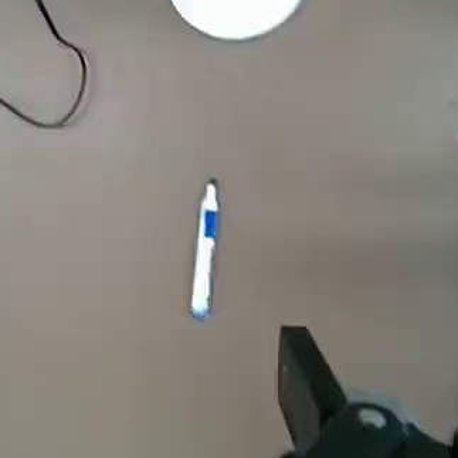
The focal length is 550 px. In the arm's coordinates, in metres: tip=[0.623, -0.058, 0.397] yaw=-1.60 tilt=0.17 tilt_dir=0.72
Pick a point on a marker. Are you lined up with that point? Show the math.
Marker: at (209, 211)
Where the gripper would land: (195, 205)
Gap right in the picture ≈ 0.014 m
Gap up in the picture ≈ -0.006 m
Picture right, in the arm's axes = (cos(yaw), sin(yaw)) = (cos(-1.60), sin(-1.60)) = (-0.029, -1.000)
Picture up, in the arm's axes = (-sin(yaw), cos(yaw)) = (1.000, -0.029)
Move = gap right × picture right + gap up × picture up = 0.014 × (-0.029, -1.000) + (-0.006) × (1.000, -0.029) = (-0.006, -0.014) m
Target = tip + move = (0.623, -0.058) + (-0.006, -0.014) = (0.617, -0.072) m
Distance to move = √((-0.006)² + (-0.014)²) = 0.015 m
Lined up (within 0.02 m)? 0.015 < 0.02, so yes
